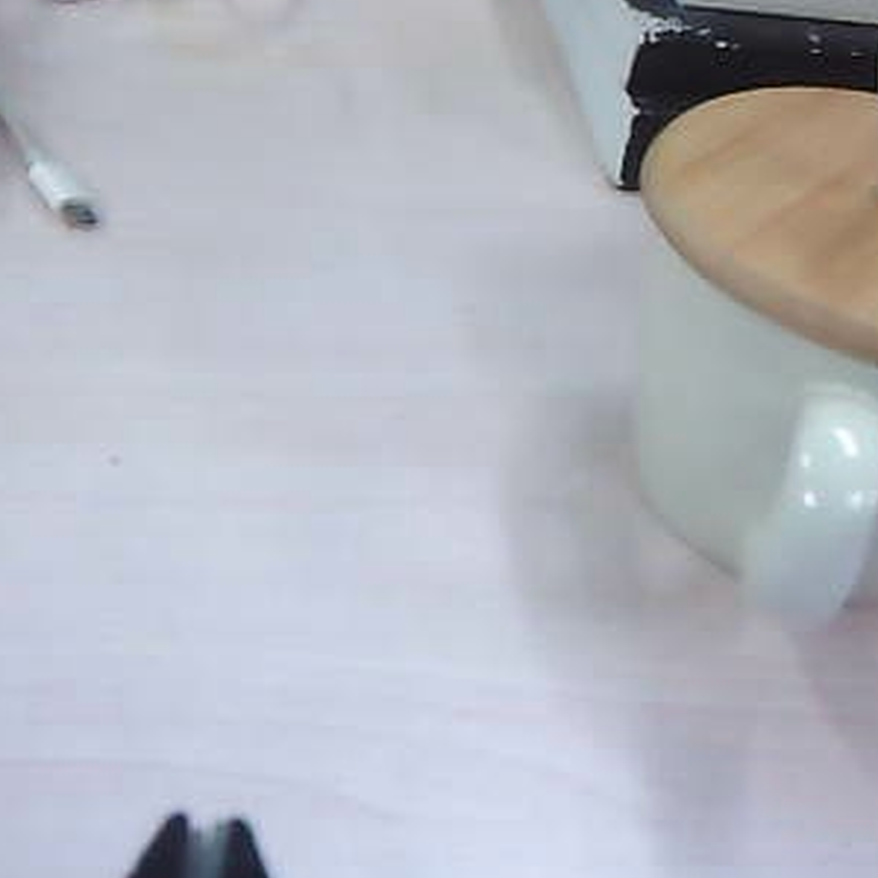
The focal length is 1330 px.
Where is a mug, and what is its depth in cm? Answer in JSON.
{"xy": [835, 477], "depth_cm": 23.1}
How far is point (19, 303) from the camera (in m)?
0.35
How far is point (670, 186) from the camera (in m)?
0.28
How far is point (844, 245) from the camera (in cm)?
25.9
